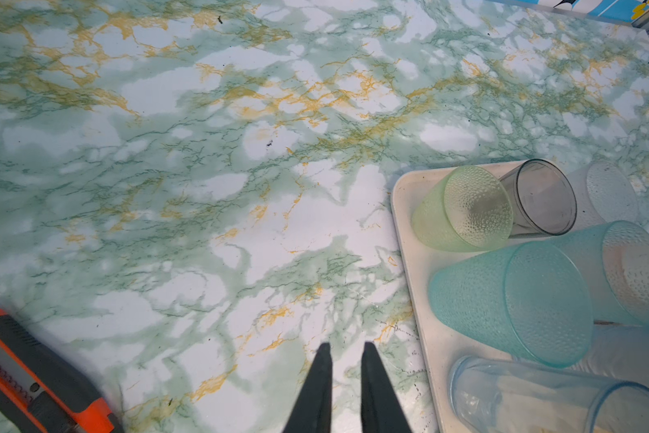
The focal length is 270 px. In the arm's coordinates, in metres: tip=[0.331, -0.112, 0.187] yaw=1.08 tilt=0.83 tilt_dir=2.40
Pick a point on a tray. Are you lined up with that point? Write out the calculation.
Tray: pixel (446, 345)
Spot straight below the gripper: (293, 322)
Error right in the image ≈ 0.155 m
Error up in the image ≈ -0.024 m
Image right, in the arm's axes = (cos(yaw), sin(yaw)) = (cos(1.08), sin(1.08)) = (0.471, 0.882)
Image up, in the arm's axes = (-sin(yaw), cos(yaw)) = (-0.882, 0.471)
Move = error right * image right + error up * image up = 0.155 * (0.471, 0.882) + (-0.024) * (-0.882, 0.471) = (0.094, 0.125) m
Target = tip + move = (0.331, -0.112) + (0.094, 0.125) = (0.425, 0.013) m
Length of the move = sqrt(0.094^2 + 0.125^2) = 0.156 m
Lined up (within 0.02 m)? 0.156 >= 0.02, so no
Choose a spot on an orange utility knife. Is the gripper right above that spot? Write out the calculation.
Orange utility knife: pixel (33, 386)
Spot straight below the gripper: (293, 322)
Error right in the image ≈ -0.177 m
Error up in the image ≈ -0.032 m
Image right, in the arm's axes = (cos(yaw), sin(yaw)) = (cos(1.08), sin(1.08)) = (0.471, 0.882)
Image up, in the arm's axes = (-sin(yaw), cos(yaw)) = (-0.882, 0.471)
Move = error right * image right + error up * image up = -0.177 * (0.471, 0.882) + (-0.032) * (-0.882, 0.471) = (-0.055, -0.171) m
Target = tip + move = (0.331, -0.112) + (-0.055, -0.171) = (0.276, -0.283) m
Length of the move = sqrt((-0.055)^2 + (-0.171)^2) = 0.180 m
Lined up (within 0.02 m)? 0.180 >= 0.02, so no
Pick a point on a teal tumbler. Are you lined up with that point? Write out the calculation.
Teal tumbler: pixel (511, 296)
Spot straight below the gripper: (293, 322)
Error right in the image ≈ 0.134 m
Error up in the image ≈ 0.019 m
Image right, in the arm's axes = (cos(yaw), sin(yaw)) = (cos(1.08), sin(1.08)) = (0.471, 0.882)
Image up, in the arm's axes = (-sin(yaw), cos(yaw)) = (-0.882, 0.471)
Move = error right * image right + error up * image up = 0.134 * (0.471, 0.882) + 0.019 * (-0.882, 0.471) = (0.046, 0.127) m
Target = tip + move = (0.331, -0.112) + (0.046, 0.127) = (0.377, 0.015) m
Length of the move = sqrt(0.046^2 + 0.127^2) = 0.135 m
Lined up (within 0.02 m)? 0.135 >= 0.02, so no
